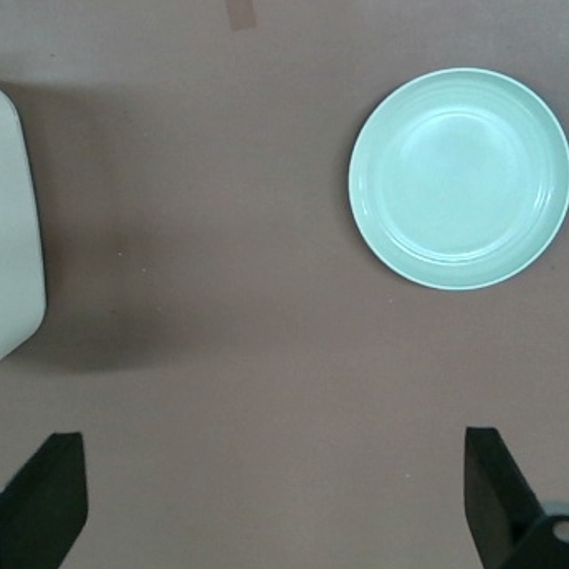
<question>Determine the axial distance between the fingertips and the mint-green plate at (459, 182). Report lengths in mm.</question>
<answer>426 mm</answer>
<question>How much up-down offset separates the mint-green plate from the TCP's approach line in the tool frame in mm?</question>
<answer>43 mm up</answer>
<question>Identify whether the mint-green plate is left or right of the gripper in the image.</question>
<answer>right</answer>
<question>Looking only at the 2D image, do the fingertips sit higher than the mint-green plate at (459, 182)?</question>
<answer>no</answer>
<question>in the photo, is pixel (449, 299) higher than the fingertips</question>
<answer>yes</answer>
